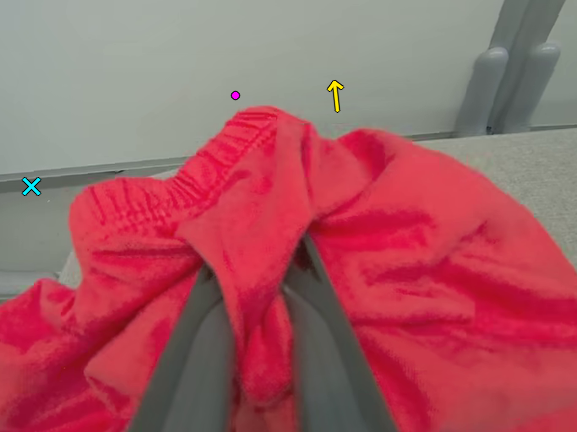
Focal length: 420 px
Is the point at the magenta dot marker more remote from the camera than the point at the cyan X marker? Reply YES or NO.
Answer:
NO
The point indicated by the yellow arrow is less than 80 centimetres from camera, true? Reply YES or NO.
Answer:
YES
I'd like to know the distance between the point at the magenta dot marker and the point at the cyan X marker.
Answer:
48.4 centimetres
